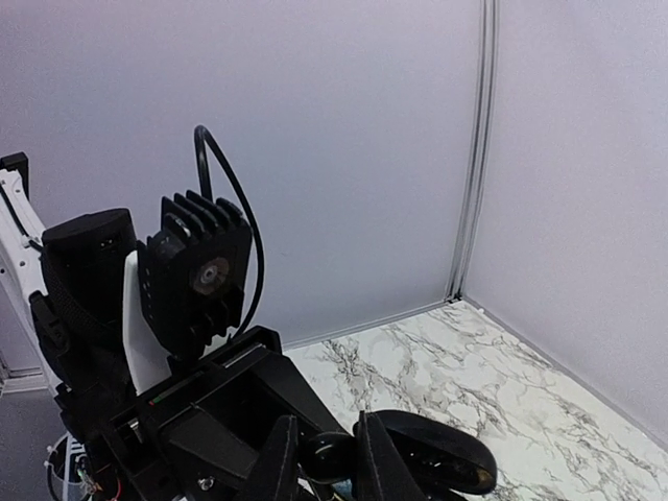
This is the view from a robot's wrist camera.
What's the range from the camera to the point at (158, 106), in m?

0.456

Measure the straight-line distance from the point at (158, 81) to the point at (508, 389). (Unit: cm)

74.0

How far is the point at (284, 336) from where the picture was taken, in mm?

698

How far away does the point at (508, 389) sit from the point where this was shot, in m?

0.530

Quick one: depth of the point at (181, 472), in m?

0.117

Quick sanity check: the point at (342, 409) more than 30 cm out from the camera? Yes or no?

yes

